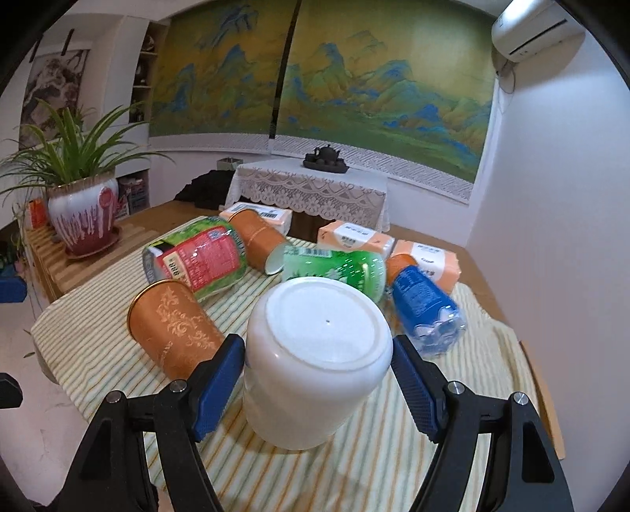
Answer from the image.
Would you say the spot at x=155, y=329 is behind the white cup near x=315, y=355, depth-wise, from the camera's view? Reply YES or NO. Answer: YES
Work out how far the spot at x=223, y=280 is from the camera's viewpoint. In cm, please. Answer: Maybe 24.0 cm.
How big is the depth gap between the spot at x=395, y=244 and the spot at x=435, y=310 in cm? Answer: 16.9 cm farther.
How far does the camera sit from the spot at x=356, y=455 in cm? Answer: 14.1 cm, roughly.
